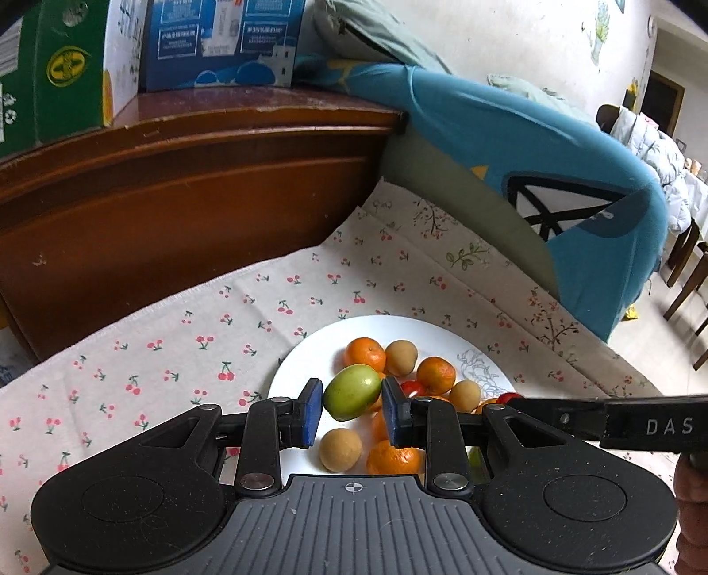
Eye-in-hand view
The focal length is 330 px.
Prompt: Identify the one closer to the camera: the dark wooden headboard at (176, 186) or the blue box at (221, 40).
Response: dark wooden headboard

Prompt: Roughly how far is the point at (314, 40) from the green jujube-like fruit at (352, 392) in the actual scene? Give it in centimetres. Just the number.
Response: 57.6

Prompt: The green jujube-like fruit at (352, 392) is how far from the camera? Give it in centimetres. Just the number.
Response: 14.0

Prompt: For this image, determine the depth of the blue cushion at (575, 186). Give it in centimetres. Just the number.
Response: 21.8

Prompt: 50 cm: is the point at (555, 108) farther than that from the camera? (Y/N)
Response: Y.

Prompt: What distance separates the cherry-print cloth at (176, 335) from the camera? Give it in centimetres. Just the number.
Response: 25.1

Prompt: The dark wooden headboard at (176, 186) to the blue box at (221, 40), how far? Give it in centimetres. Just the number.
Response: 29.2

